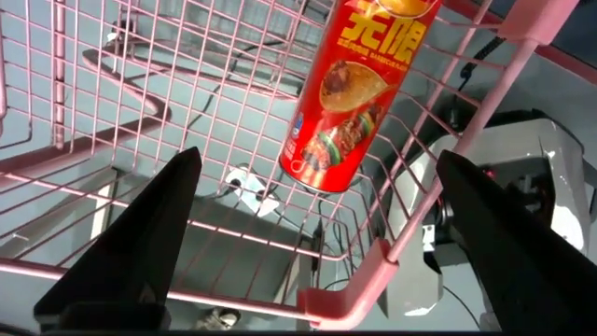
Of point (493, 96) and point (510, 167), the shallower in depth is point (493, 96).
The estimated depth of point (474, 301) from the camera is 1251mm.
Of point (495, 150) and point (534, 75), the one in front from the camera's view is point (495, 150).
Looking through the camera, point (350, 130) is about 229mm away.
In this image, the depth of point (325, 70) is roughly 223mm.
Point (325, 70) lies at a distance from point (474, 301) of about 1388mm.
